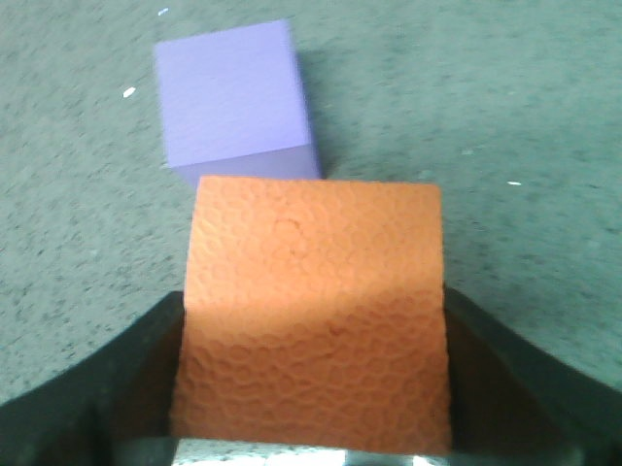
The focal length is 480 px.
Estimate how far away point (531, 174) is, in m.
0.243
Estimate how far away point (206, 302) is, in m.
0.105
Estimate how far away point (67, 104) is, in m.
0.285
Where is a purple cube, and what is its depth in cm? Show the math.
Position in the image: (231, 97)
Edge pixels: (163, 123), (303, 98)
Size in the image = sqrt((303 - 163)^2 + (123 - 98)^2) = 142 px
Physical size: about 6.1 cm
Depth = focal length * physical size / size in the image = 480 * 6.1 / 142 = 20.6 cm
